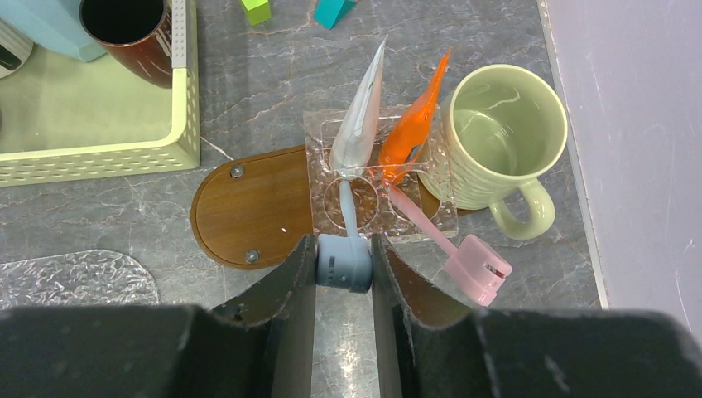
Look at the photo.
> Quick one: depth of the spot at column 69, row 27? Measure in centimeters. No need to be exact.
31
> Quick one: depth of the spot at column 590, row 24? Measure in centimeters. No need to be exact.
41
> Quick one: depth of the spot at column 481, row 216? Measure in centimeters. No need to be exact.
36
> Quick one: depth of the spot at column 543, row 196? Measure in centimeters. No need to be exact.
26
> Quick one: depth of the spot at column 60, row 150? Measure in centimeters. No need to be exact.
26
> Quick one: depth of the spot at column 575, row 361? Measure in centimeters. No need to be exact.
3
